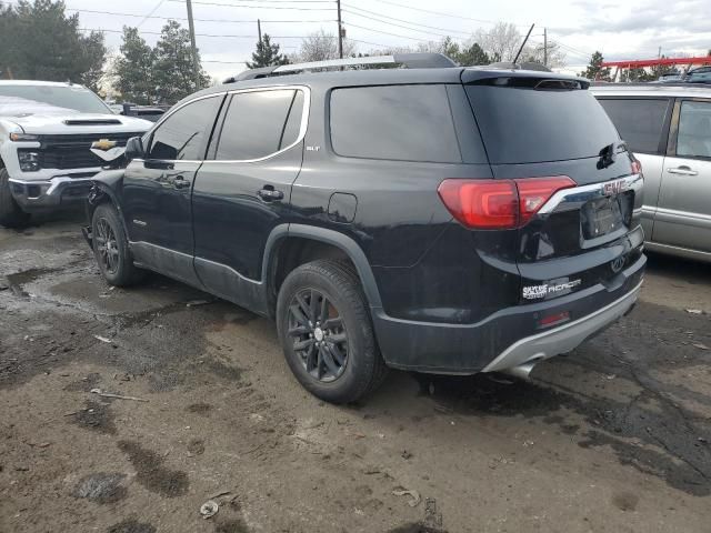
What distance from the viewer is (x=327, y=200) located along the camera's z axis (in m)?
3.18

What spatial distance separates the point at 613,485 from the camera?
2.71m

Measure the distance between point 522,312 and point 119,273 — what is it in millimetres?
4004

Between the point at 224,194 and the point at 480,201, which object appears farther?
the point at 224,194

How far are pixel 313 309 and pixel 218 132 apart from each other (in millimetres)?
1556

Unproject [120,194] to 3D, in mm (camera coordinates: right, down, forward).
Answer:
(-2029, -619, 5113)

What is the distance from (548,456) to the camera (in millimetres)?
2945

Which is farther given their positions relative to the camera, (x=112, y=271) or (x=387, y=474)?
(x=112, y=271)

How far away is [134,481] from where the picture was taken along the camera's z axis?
278cm

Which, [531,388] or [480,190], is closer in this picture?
[480,190]

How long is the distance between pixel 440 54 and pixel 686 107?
3.64m

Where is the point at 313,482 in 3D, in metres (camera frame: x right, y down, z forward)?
(-0.20, 1.01, 2.78)

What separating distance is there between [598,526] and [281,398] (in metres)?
1.85

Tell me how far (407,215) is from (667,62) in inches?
584

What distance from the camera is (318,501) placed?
2.65 metres

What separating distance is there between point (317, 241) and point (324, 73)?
1.01m

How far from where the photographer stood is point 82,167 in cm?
787

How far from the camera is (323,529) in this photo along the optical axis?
2.47 meters

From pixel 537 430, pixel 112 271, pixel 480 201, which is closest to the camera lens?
pixel 480 201

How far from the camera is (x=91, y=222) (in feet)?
18.8

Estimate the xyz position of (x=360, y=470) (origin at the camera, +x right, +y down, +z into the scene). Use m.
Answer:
(0.02, 0.99, 2.88)

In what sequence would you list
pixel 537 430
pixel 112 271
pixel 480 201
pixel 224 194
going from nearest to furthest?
pixel 480 201 → pixel 537 430 → pixel 224 194 → pixel 112 271

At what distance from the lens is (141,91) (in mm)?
52125
